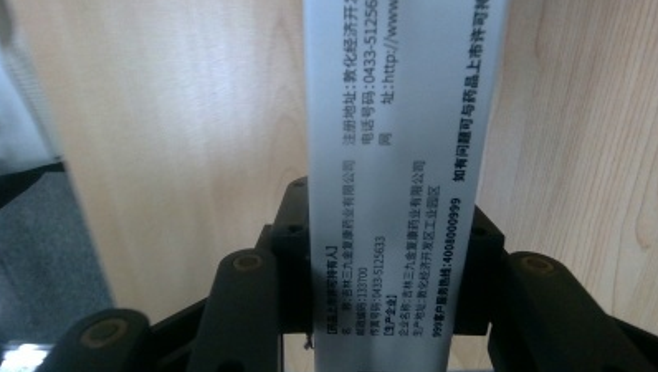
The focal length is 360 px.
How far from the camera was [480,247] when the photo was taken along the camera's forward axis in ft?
0.25

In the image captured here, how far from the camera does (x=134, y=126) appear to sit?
0.639ft

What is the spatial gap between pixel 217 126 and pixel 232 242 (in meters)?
0.07

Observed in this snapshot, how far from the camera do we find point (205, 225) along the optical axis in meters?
0.22

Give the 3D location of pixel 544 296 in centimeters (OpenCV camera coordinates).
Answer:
(3.8, 2.0, 6.2)

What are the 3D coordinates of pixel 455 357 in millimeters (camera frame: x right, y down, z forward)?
(97, 132, 271)

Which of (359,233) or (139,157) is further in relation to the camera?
(139,157)

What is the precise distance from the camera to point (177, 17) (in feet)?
0.57

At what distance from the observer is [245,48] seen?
179 mm

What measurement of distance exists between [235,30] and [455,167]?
0.15 metres

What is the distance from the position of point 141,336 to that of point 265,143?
5.87 inches

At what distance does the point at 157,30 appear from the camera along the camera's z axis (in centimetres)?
17.5

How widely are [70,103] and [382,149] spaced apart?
19.6cm

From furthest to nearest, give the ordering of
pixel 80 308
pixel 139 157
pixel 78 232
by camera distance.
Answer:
pixel 80 308, pixel 78 232, pixel 139 157

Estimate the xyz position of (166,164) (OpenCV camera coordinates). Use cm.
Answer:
(-9.2, -1.2, 20.4)

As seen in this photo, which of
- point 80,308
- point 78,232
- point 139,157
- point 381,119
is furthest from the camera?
point 80,308

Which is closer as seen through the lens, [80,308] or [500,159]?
[500,159]

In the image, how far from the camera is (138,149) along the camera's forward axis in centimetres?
20.0

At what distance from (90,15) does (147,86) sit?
0.128 feet

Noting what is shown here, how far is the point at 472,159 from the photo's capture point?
6.2 cm

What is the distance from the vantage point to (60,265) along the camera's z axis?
0.95 m

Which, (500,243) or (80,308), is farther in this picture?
(80,308)

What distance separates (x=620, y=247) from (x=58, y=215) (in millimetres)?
1085
